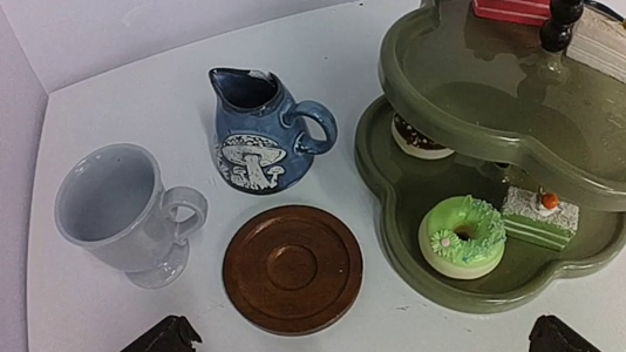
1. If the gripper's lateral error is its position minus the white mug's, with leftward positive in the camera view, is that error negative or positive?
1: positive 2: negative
2
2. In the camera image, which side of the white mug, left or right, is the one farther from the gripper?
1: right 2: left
2
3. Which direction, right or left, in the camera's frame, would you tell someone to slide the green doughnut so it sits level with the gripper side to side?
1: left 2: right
1
